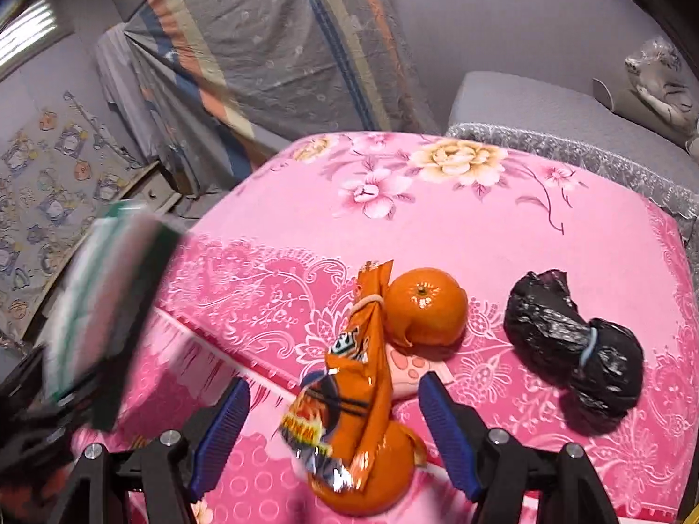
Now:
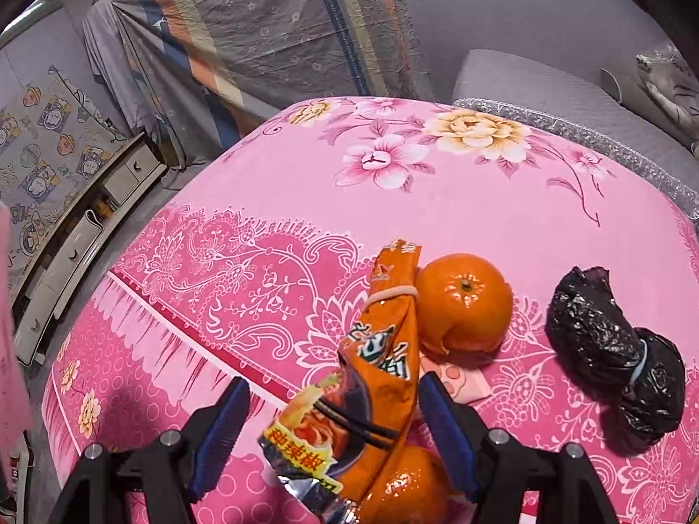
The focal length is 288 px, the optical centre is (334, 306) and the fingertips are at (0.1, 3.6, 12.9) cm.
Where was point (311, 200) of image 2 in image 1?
[310, 230]
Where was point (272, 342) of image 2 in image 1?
[277, 345]
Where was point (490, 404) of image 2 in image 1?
[452, 389]
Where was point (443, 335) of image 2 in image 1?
[405, 332]
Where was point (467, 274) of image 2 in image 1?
[424, 282]
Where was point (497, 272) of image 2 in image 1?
[452, 280]
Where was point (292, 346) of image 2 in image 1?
[293, 347]
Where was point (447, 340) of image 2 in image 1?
[410, 335]
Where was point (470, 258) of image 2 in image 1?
[428, 270]
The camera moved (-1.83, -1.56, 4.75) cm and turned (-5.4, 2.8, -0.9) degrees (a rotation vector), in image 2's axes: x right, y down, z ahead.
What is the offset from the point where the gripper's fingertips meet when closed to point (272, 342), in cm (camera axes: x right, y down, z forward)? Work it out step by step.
In image 1: (277, 345)
Lens distortion: small
Corrected for the turn = (277, 345) rotated by (5.4, -2.8, 0.9) degrees = (262, 317)
Disparity in y = 317 - 342 = -25 px
Pixels from centre = 317 - 306 = 11 px
Depth = (focal length × move down - pixels from centre × move ahead) / disparity = (288 × (-1.56) - 11 × 4.75) / (-25) = (-449.28 - 52.25) / (-25) = -501.53 / (-25) = 20.1 cm
Right of the camera = (x - centre x) × depth / focal length = (272 - 334) × 20.1 / 288 = -4.3 cm
Down from the camera = (y - centre y) × depth / focal length = (342 - 306) × 20.1 / 288 = 2.5 cm
From the fingertips = (right, down, depth) - fingertips = (-4.3, 2.5, 20.1) - (0.1, 3.6, 12.9) = (-4.4, -1.1, 7.2) cm
If I closed now, would that point be between the fingertips? no
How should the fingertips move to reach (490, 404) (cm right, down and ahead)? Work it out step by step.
In image 1: (452, 389)
Lens distortion: too large to triangulate
Depth by eye ≈ 14.0 cm
Right of the camera ≈ 8.9 cm
Down from the camera ≈ 5.6 cm
From the fingertips = (right, down, depth) - fingertips = (8.9, 5.6, 14.0) - (0.1, 3.6, 12.9) = (8.8, 2.0, 1.1) cm
If I closed now, would that point be between the fingertips? no
